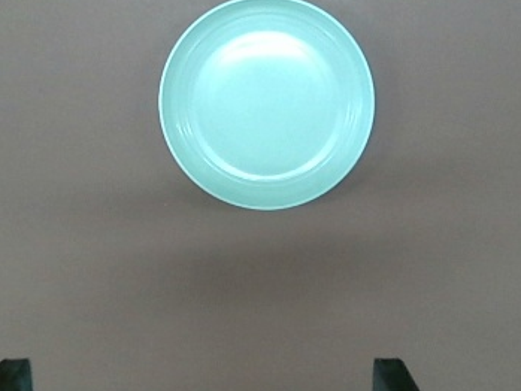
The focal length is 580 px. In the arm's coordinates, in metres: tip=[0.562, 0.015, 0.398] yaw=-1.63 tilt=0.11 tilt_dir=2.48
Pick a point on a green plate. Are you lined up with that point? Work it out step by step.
Green plate: at (267, 94)
Spot straight below the gripper: (256, 141)
Error right in the picture ≈ 0.011 m
Error up in the picture ≈ 0.045 m
Picture right, in the arm's axes = (cos(yaw), sin(yaw)) = (cos(-1.63), sin(-1.63)) = (-0.059, -0.998)
Picture up, in the arm's axes = (-sin(yaw), cos(yaw)) = (0.998, -0.059)
Move = error right × picture right + error up × picture up = 0.011 × (-0.059, -0.998) + 0.045 × (0.998, -0.059) = (0.044, -0.014) m
New position = tip + move = (0.562, 0.015) + (0.044, -0.014) = (0.606, 0.001) m
Length of the move = √(0.044² + (-0.014)²) = 0.046 m
Lined up (within 0.02 m)? 0.046 ≥ 0.02, so no
